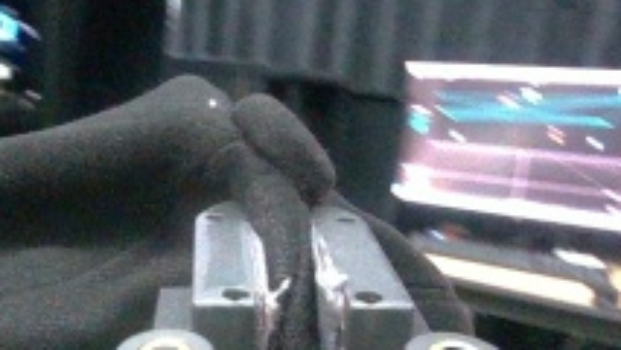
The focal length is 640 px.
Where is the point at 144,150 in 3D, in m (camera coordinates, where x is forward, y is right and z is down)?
(0.136, -0.036, -0.005)

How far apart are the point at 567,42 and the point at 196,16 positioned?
1.27 meters

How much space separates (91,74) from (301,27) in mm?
878

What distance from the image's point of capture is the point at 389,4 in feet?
7.03

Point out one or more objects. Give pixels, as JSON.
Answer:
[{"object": "cap", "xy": [36, 301]}]

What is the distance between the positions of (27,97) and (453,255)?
1.08 m

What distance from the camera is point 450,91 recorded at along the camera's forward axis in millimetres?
1715

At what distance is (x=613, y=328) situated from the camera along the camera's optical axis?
1.17 m

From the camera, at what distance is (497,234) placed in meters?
1.68

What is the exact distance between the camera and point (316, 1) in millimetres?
2237

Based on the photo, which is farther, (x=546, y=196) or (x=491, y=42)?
(x=491, y=42)

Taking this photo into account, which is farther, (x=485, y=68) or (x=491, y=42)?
(x=491, y=42)

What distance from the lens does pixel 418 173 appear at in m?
1.75

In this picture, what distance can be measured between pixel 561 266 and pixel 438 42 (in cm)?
88.4

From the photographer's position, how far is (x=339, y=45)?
7.285ft

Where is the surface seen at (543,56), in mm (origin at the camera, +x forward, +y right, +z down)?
(1978, 657, -334)

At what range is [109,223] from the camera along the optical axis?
13.8cm
